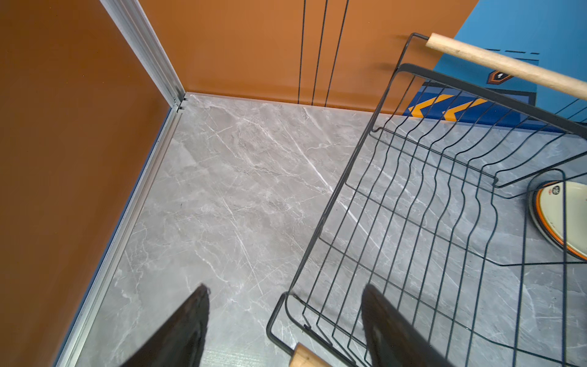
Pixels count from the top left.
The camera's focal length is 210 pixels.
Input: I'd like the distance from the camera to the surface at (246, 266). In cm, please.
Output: About 37.7 cm
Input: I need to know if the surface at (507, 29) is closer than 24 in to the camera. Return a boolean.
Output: True
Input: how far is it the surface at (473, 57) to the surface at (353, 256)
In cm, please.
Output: About 35.6 cm
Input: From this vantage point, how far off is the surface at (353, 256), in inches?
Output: About 15.1 in
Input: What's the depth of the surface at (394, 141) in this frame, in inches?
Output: About 19.1 in
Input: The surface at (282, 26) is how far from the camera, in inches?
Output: About 15.8 in
